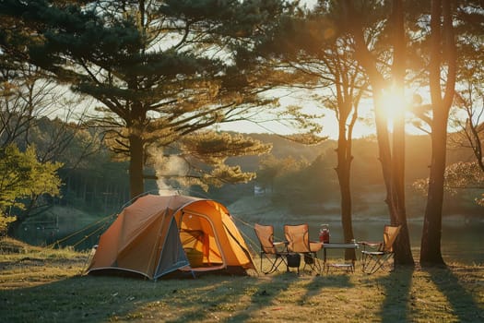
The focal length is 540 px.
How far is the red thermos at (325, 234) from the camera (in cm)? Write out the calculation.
Edges: (324, 224), (324, 243)
Real size across the view ≈ 37.0 cm
Size in the image = 243 − 224 = 19 px
Depth = focal length × real size ÷ size in the image = 540 × 37.0 ÷ 19 = 1051.6 cm
